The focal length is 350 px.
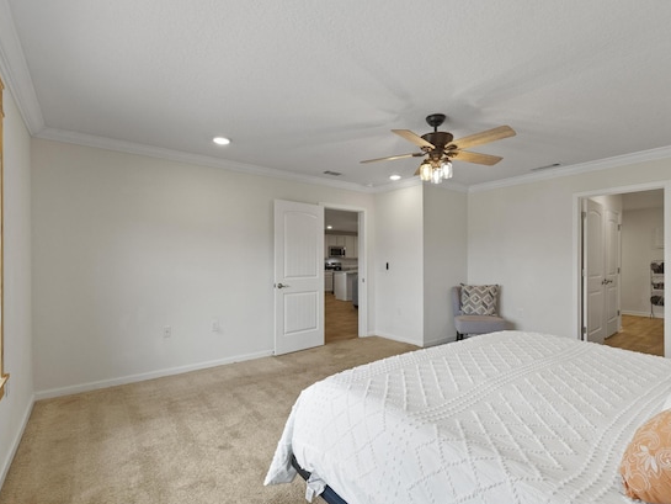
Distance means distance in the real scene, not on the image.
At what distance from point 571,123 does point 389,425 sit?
292 cm

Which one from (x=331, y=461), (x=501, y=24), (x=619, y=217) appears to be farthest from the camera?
(x=619, y=217)

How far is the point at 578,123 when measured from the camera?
9.13 feet

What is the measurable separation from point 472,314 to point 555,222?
162 centimetres

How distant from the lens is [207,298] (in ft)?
13.0

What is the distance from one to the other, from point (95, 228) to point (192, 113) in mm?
1542

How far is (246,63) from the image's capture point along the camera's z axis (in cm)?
206

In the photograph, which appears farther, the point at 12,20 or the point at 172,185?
the point at 172,185

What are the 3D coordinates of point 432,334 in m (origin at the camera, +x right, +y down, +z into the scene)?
(1.37, 1.15, 4.74)

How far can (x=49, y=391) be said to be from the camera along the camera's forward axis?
3179 millimetres

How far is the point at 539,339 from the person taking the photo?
232cm

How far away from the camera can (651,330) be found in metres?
5.40

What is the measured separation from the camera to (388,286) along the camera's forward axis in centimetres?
518

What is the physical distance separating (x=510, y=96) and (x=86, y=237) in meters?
3.78

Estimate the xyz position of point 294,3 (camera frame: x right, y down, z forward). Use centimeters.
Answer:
(-18, -112, 157)

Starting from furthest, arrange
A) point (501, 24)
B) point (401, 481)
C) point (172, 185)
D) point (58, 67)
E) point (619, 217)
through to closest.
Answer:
point (619, 217) → point (172, 185) → point (58, 67) → point (501, 24) → point (401, 481)

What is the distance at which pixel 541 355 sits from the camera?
1.96m

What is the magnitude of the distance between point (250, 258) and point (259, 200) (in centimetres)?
73

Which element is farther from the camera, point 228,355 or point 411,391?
point 228,355

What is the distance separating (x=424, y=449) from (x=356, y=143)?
2.83 m

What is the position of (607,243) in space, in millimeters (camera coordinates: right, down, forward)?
(3901, -124, 4706)

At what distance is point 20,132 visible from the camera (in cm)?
269

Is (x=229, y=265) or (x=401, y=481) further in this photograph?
(x=229, y=265)
